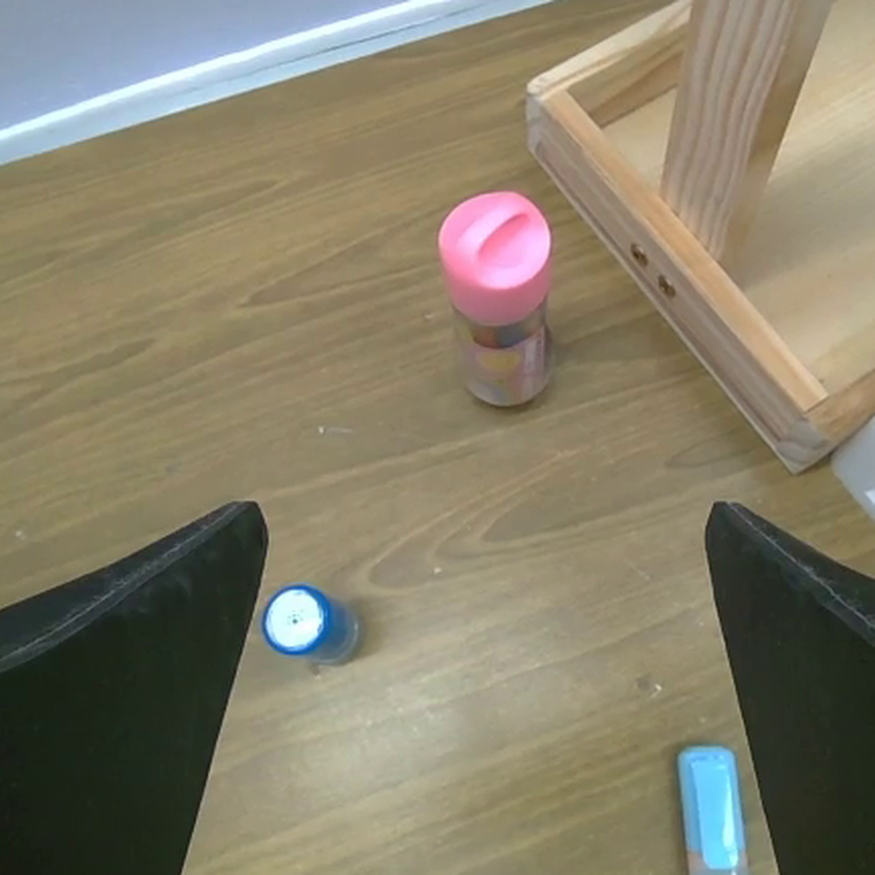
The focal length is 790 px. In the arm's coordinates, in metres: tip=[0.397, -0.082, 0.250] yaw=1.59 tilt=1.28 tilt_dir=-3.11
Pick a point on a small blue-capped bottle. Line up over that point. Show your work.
Small blue-capped bottle: at (312, 625)
Spot straight below the gripper: (522, 661)
Gap right in the image ≈ -0.081 m
Gap up in the image ≈ 0.008 m
Image right, in the arm's axes = (cos(yaw), sin(yaw)) = (cos(1.59), sin(1.59)) = (-0.019, 1.000)
Image up, in the arm's axes = (-sin(yaw), cos(yaw)) = (-1.000, -0.019)
Move = gap right × image right + gap up × image up = -0.081 × (-0.019, 1.000) + 0.008 × (-1.000, -0.019) = (-0.006, -0.081) m
Target = tip + move = (0.397, -0.082) + (-0.006, -0.081) = (0.391, -0.163) m
Length of the move = √((-0.006)² + (-0.081)²) = 0.081 m
Lined up to begin with (within 0.02 m)? 0.081 ≥ 0.02, so no
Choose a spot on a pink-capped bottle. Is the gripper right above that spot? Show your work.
Pink-capped bottle: at (496, 239)
Spot straight below the gripper: (522, 661)
Gap right in the image ≈ -0.004 m
Gap up in the image ≈ 0.134 m
Image right, in the arm's axes = (cos(yaw), sin(yaw)) = (cos(1.59), sin(1.59)) = (-0.019, 1.000)
Image up, in the arm's axes = (-sin(yaw), cos(yaw)) = (-1.000, -0.019)
Move = gap right × image right + gap up × image up = -0.004 × (-0.019, 1.000) + 0.134 × (-1.000, -0.019) = (-0.134, -0.007) m
Target = tip + move = (0.397, -0.082) + (-0.134, -0.007) = (0.263, -0.089) m
Length of the move = √((-0.134)² + (-0.007)²) = 0.134 m
Lined up (within 0.02 m)? 0.134 ≥ 0.02, so no
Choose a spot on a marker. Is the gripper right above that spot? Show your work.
Marker: at (706, 766)
Spot straight below the gripper: (522, 661)
Gap right in the image ≈ 0.076 m
Gap up in the image ≈ -0.044 m
Image right, in the arm's axes = (cos(yaw), sin(yaw)) = (cos(1.59), sin(1.59)) = (-0.019, 1.000)
Image up, in the arm's axes = (-sin(yaw), cos(yaw)) = (-1.000, -0.019)
Move = gap right × image right + gap up × image up = 0.076 × (-0.019, 1.000) + (-0.044) × (-1.000, -0.019) = (0.043, 0.077) m
Target = tip + move = (0.397, -0.082) + (0.043, 0.077) = (0.440, -0.005) m
Length of the move = √(0.043² + 0.077²) = 0.088 m
Lined up (within 0.02 m)? 0.088 ≥ 0.02, so no
